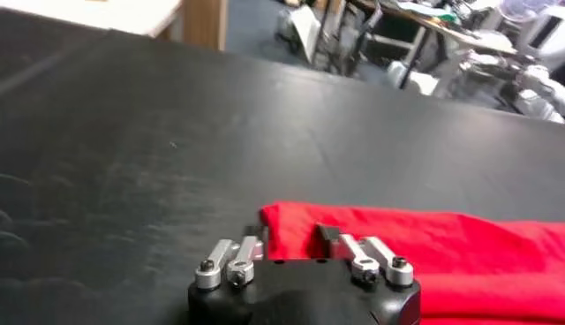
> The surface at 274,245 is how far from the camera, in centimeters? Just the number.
23.6
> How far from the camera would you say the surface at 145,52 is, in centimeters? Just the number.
43.8
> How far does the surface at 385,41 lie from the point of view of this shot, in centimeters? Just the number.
358.6
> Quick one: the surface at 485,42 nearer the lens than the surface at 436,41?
Yes.
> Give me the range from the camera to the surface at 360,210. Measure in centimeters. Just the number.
24.5
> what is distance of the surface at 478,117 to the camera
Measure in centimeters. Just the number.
54.8
